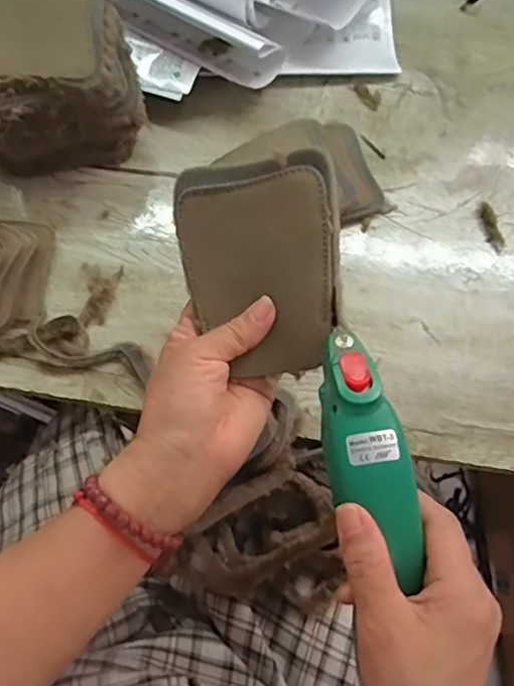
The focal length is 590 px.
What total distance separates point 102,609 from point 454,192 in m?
0.446

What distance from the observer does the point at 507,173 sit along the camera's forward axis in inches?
21.63

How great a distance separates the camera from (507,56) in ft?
1.969

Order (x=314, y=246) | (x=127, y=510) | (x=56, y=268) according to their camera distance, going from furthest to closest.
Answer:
(x=56, y=268)
(x=314, y=246)
(x=127, y=510)

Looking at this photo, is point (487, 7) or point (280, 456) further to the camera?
point (487, 7)

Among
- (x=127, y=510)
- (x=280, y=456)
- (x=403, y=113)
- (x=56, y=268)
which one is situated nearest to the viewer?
(x=127, y=510)

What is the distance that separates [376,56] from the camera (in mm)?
590

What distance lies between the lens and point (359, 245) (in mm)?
509

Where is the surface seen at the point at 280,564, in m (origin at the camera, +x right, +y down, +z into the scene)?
(0.017, 0.158, 0.411)

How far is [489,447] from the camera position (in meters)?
0.456

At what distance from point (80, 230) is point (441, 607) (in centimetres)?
40.0

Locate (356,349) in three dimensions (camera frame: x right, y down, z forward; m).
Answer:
(0.053, 0.004, 0.318)

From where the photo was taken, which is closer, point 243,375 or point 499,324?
point 243,375

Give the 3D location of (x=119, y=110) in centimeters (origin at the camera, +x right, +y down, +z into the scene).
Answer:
(-11.2, -18.7, 47.8)

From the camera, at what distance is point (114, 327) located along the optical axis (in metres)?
0.477

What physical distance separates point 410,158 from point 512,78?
5.59 inches

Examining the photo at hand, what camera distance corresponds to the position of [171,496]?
313 millimetres

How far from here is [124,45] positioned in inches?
19.08

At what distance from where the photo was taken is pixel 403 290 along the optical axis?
0.497 m

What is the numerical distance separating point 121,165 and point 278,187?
249 mm

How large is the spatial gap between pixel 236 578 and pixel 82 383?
0.190m

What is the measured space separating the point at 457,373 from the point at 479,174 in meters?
0.194

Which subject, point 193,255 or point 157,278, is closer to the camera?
point 193,255
